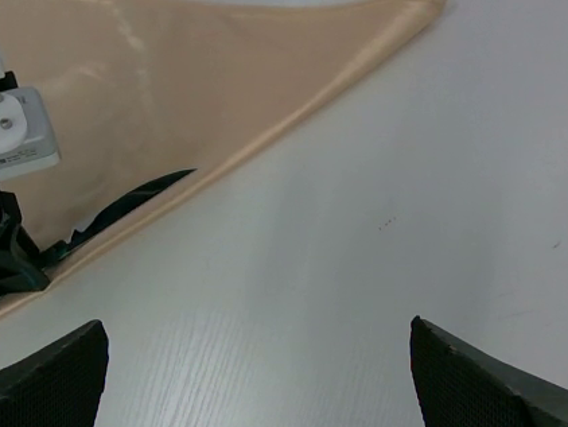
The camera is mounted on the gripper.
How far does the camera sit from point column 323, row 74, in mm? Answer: 407
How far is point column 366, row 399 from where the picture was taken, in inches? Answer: 13.1
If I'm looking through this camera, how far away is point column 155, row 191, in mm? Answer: 410
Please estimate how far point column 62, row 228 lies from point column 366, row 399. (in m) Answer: 0.271
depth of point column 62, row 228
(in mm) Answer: 420
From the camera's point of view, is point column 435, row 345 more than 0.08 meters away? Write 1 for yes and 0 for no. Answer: 1
